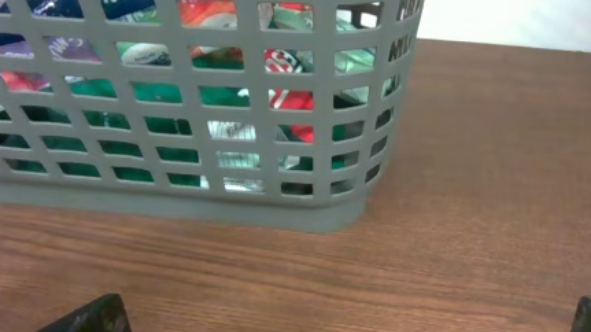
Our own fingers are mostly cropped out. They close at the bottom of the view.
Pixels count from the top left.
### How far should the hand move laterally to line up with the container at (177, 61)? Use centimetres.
Left: 8.6 cm.

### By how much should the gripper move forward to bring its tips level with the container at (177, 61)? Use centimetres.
Approximately 14.4 cm.

